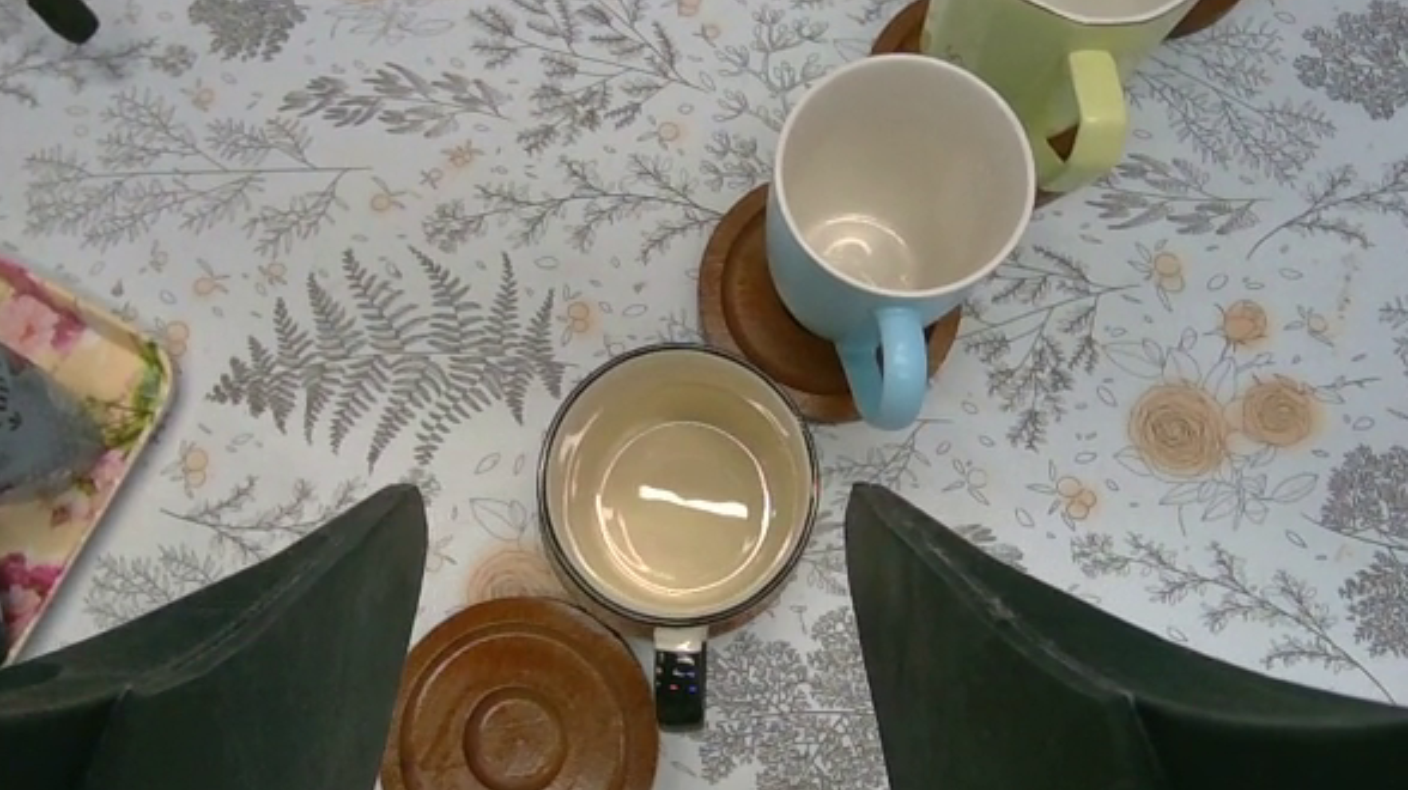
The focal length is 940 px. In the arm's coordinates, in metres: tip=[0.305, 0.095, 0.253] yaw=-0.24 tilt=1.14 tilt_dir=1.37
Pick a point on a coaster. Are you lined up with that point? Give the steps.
Coaster: at (523, 750)
Where the gripper would land if lowered vertically: (684, 584)
Error right in the image ≈ -0.063 m
Error up in the image ≈ -0.063 m
Image right, in the arm's axes = (cos(yaw), sin(yaw)) = (cos(-0.24), sin(-0.24)) = (0.971, -0.238)
Image up, in the arm's axes = (-sin(yaw), cos(yaw)) = (0.238, 0.971)
Move = error right × image right + error up × image up = -0.063 × (0.971, -0.238) + (-0.063) × (0.238, 0.971) = (-0.076, -0.046) m
Goal = tip + move = (0.305, 0.095) + (-0.076, -0.046) = (0.229, 0.049) m
Distance to move = √((-0.076)² + (-0.046)²) = 0.089 m
Lined up (within 0.02 m)? 0.089 ≥ 0.02, so no
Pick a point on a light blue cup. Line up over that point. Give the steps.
Light blue cup: at (906, 168)
Where the gripper would land if lowered vertically: (684, 584)
Error right in the image ≈ 0.085 m
Error up in the image ≈ 0.148 m
Image right, in the arm's axes = (cos(yaw), sin(yaw)) = (cos(-0.24), sin(-0.24)) = (0.971, -0.238)
Image up, in the arm's axes = (-sin(yaw), cos(yaw)) = (0.238, 0.971)
Move = error right × image right + error up × image up = 0.085 × (0.971, -0.238) + 0.148 × (0.238, 0.971) = (0.118, 0.123) m
Goal = tip + move = (0.305, 0.095) + (0.118, 0.123) = (0.423, 0.218) m
Distance to move = √(0.118² + 0.123²) = 0.170 m
Lined up to begin with (within 0.02 m)? 0.170 ≥ 0.02, so no
